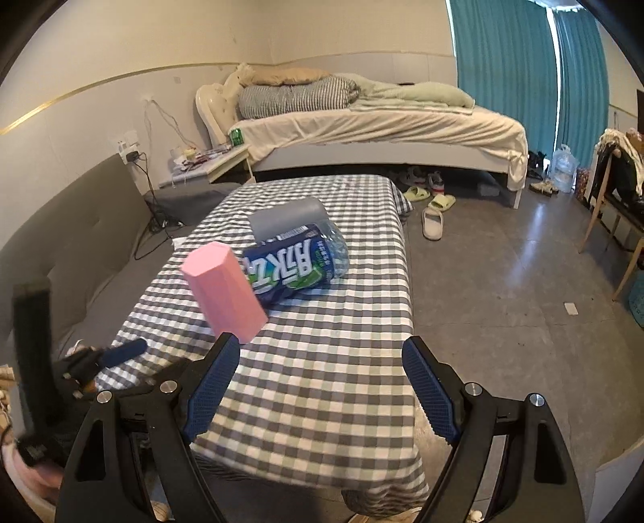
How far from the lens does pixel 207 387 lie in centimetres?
7.5

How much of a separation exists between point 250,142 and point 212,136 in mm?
313

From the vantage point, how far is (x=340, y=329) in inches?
9.71

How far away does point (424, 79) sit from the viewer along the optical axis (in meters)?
1.971

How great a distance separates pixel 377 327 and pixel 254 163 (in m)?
1.539

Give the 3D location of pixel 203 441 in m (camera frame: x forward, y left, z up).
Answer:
(0.164, 0.106, -0.153)

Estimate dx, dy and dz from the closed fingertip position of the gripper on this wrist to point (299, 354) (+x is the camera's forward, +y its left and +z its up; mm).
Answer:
(101, 23, -45)

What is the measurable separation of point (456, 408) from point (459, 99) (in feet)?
7.148

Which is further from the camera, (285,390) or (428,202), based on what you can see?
(428,202)

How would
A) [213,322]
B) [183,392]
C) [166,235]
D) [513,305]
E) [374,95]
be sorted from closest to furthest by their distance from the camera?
[183,392]
[213,322]
[513,305]
[166,235]
[374,95]

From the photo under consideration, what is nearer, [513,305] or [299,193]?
[299,193]

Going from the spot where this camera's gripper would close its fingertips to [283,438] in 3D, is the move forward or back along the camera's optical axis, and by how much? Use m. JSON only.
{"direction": "forward", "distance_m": 0.038}

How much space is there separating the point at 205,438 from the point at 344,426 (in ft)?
0.410

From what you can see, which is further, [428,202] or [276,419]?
[428,202]

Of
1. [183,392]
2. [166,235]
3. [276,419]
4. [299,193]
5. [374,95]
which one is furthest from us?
[374,95]

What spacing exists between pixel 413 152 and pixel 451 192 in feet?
1.583

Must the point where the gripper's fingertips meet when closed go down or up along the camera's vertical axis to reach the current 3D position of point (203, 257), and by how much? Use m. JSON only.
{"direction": "up", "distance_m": 0.048}

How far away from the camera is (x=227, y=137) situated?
1.493 meters

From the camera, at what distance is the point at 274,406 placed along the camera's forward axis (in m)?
0.191

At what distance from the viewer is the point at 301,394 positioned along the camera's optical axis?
198 millimetres

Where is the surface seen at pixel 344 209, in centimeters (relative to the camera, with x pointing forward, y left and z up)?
(43.7, -4.1, 10.9)

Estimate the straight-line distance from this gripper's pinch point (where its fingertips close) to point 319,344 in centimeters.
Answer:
11.3

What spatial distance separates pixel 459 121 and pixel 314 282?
1.441m

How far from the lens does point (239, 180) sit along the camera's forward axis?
1.423 meters

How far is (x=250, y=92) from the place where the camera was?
1465 mm

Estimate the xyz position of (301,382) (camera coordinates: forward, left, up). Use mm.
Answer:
(207, 18, -101)

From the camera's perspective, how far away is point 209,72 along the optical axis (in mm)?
1297
